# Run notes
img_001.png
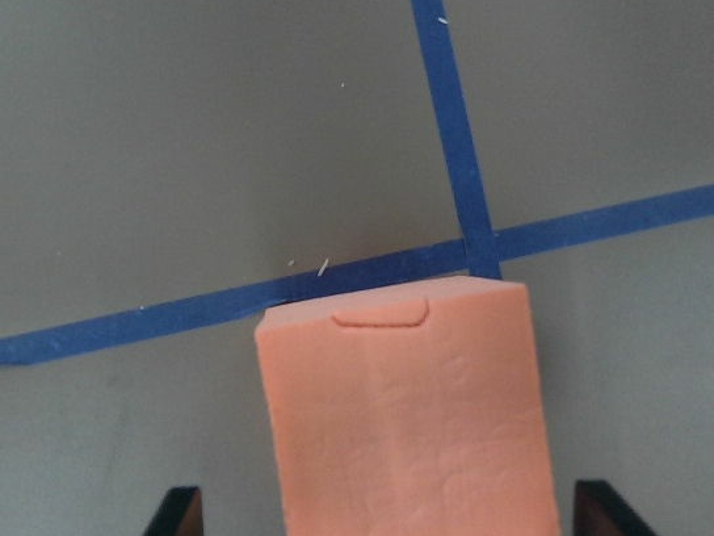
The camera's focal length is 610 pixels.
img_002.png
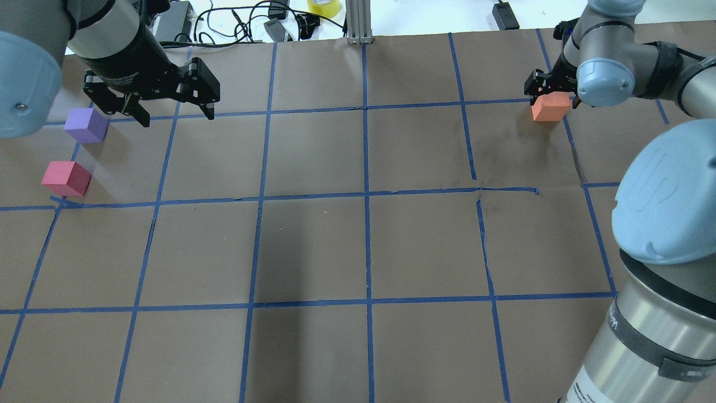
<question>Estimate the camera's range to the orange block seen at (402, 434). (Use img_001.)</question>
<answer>13.2 centimeters.</answer>
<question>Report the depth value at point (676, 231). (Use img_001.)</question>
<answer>19.9 centimeters.</answer>
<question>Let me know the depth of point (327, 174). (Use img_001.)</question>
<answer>18.9 centimeters.</answer>
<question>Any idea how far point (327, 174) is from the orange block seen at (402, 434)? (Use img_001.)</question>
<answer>8.9 centimeters.</answer>
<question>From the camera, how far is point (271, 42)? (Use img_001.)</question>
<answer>18.7 centimeters.</answer>
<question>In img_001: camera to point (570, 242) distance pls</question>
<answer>19.6 centimeters.</answer>
